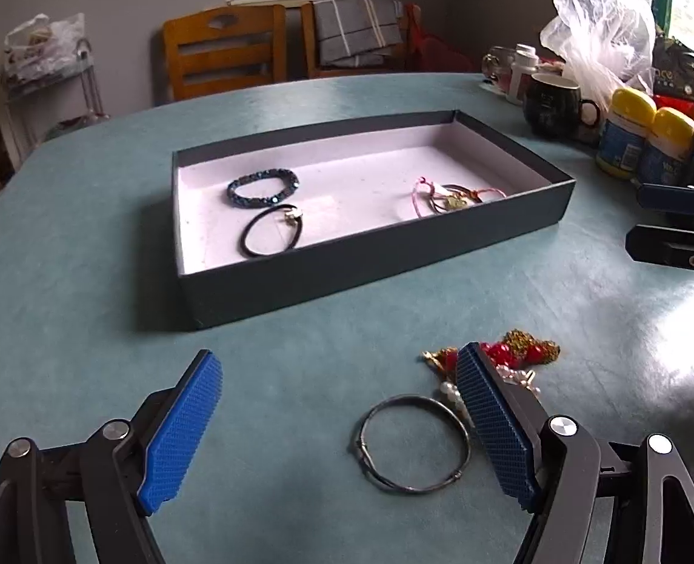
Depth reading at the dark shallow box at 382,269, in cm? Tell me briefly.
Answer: That's 22.5 centimeters.
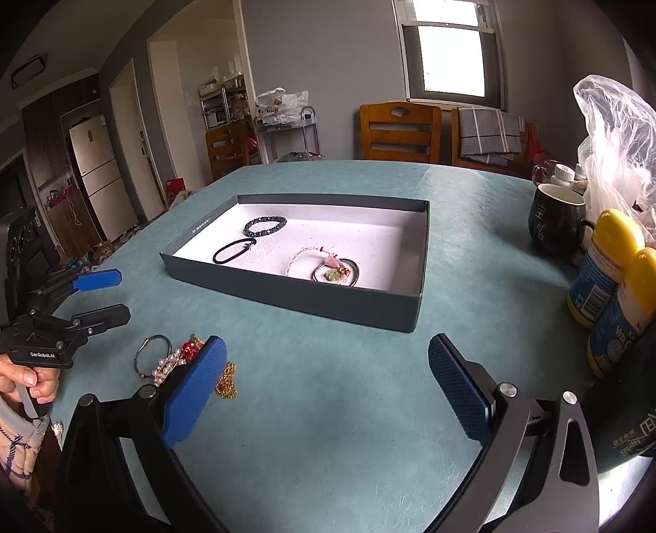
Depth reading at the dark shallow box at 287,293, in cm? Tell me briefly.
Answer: That's 21.0 centimeters.
